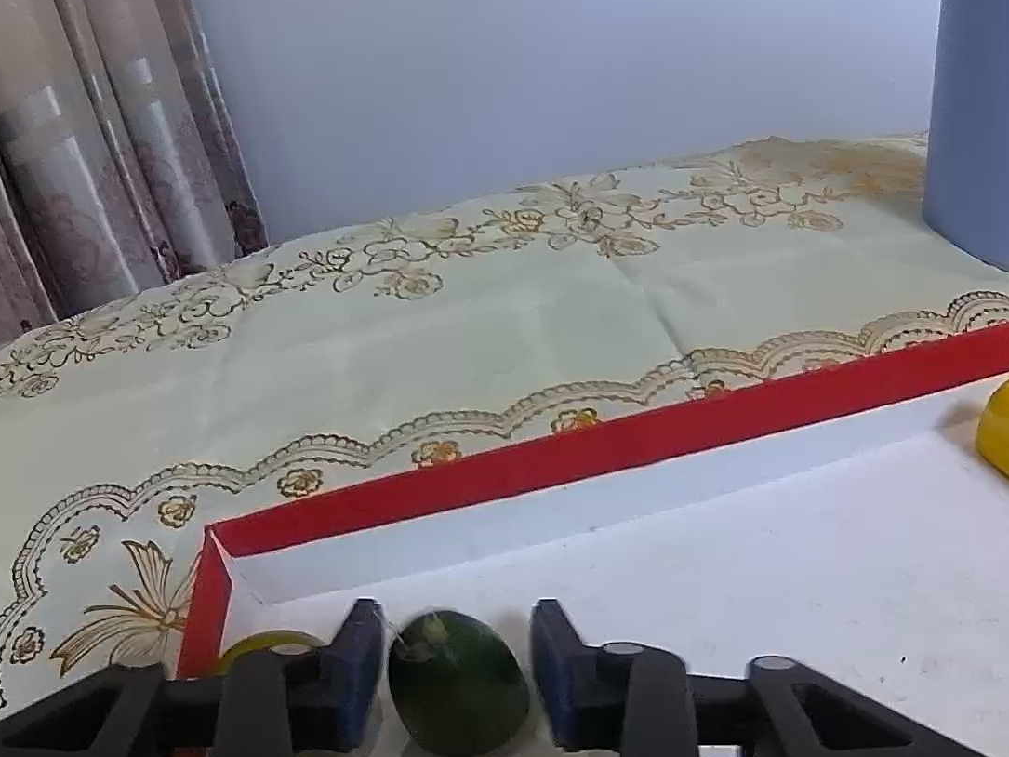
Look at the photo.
Query: Tell me if the dark green fruit seen at (x=460, y=693) would slide into a 40 millimetres opening without touching the sides. Write 1 for yes and 0 for no.
Result: 1
